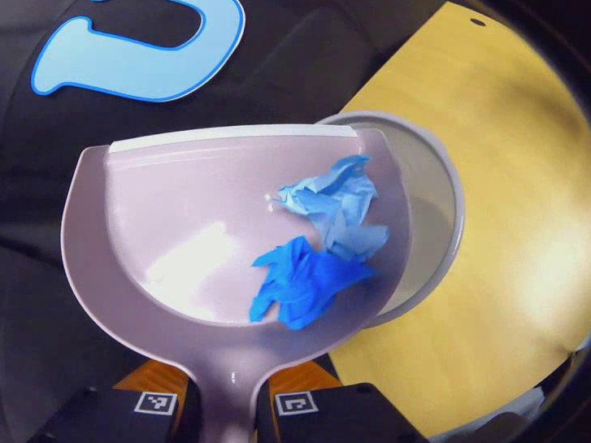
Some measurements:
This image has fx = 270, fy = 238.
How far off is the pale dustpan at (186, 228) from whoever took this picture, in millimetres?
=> 139 millimetres.
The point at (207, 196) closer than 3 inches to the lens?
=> No.
